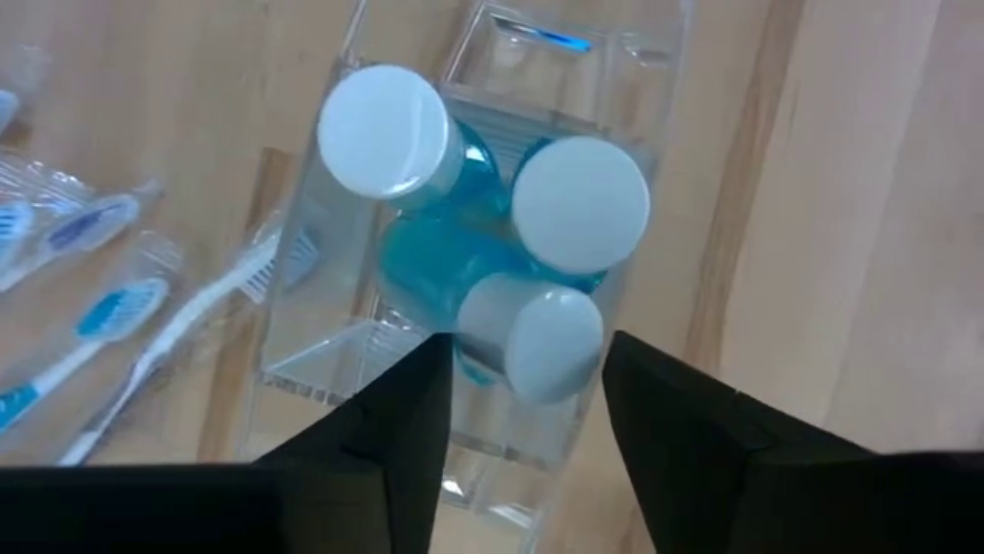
Moving the blue-and-white toothbrush at (86, 230) only sideways to close the gap with the small blue white-capped bottle at (405, 154), does it go right or left?
Answer:
Right.
If a crop box centered on the small blue white-capped bottle at (405, 154) were slid until it was centered on the blue-and-white toothbrush at (86, 230), would it slide left or right?
Answer:
Left.
